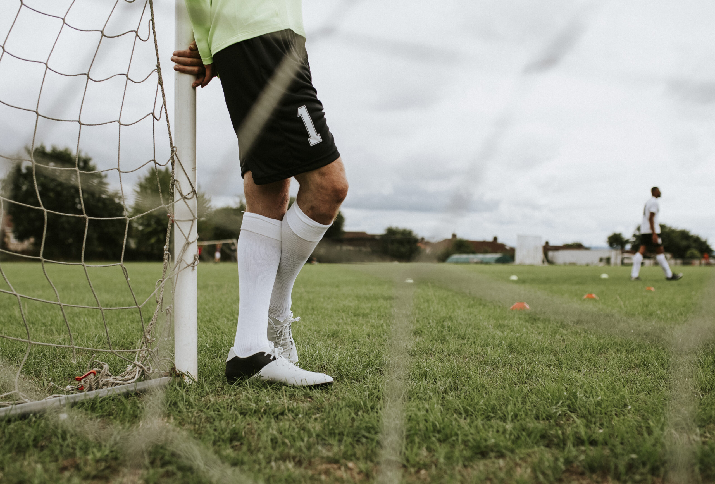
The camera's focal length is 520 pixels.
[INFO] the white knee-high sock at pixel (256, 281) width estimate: 10 cm
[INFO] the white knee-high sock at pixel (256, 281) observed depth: 148 cm
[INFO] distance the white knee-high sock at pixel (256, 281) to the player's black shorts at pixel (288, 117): 47 cm
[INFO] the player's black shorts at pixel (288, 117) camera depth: 129 cm
